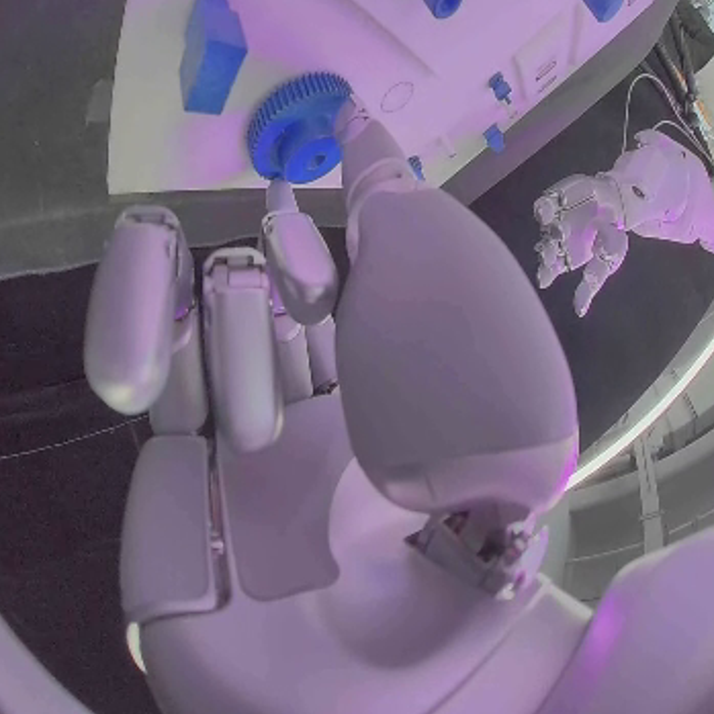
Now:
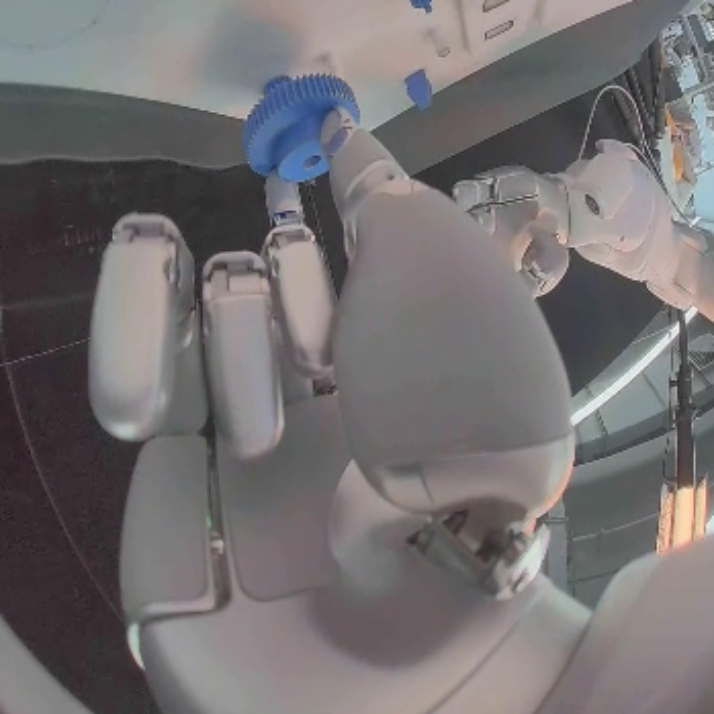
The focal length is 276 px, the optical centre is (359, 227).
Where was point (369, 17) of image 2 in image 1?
[468, 108]
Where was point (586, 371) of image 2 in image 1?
[665, 351]
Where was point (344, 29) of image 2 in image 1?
[453, 119]
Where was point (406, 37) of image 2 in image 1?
[487, 110]
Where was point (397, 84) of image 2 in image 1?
[479, 139]
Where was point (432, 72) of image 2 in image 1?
[502, 123]
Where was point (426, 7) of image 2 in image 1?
[507, 100]
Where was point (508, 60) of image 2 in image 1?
[553, 94]
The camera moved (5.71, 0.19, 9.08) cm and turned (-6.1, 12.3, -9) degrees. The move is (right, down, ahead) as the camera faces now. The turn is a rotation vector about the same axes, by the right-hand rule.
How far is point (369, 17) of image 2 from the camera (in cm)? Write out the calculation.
Match in image 1: (468, 108)
Lens distortion: too large to triangulate
Depth by eye ≈ 14.6 cm
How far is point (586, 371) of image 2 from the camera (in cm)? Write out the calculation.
Match in image 1: (665, 351)
Lens distortion: too large to triangulate
Depth by eye ≈ 103.3 cm
